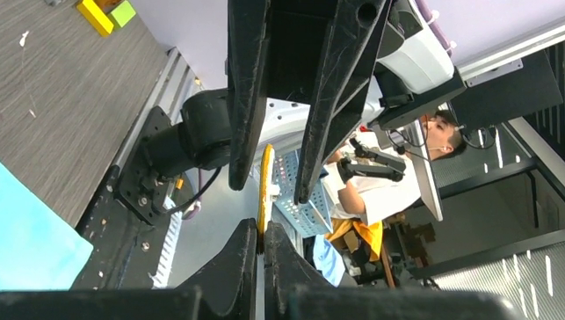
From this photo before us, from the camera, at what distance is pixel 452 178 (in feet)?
15.939

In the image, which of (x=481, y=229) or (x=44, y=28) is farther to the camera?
(x=481, y=229)

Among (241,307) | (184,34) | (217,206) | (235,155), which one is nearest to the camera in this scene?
(241,307)

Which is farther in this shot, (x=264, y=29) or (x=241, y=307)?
(x=264, y=29)

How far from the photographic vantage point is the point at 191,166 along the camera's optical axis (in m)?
0.492

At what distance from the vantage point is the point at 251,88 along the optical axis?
0.519ft

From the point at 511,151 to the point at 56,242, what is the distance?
17.398 ft

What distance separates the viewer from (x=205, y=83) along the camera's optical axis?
80.1 cm

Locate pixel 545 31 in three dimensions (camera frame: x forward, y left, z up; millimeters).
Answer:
(762, -504, 247)

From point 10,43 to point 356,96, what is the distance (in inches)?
14.30

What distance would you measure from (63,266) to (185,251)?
0.663ft

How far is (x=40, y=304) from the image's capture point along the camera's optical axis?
0.031 meters

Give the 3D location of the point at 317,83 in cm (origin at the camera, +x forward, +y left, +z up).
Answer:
(15.8, -1.4, 3.1)

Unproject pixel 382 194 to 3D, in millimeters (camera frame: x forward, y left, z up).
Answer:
(1653, -430, -151)

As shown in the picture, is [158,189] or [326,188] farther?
[326,188]

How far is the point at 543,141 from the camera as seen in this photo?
14.660 feet

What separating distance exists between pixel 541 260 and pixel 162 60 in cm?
476.8

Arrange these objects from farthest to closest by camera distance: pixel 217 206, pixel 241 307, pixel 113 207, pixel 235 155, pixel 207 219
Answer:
1. pixel 217 206
2. pixel 207 219
3. pixel 113 207
4. pixel 235 155
5. pixel 241 307

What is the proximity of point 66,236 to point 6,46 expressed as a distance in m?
0.199

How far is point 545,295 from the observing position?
3.932 m

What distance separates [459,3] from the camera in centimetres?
72.2

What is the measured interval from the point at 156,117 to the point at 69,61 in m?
0.145

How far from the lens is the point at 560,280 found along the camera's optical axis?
13.007 ft
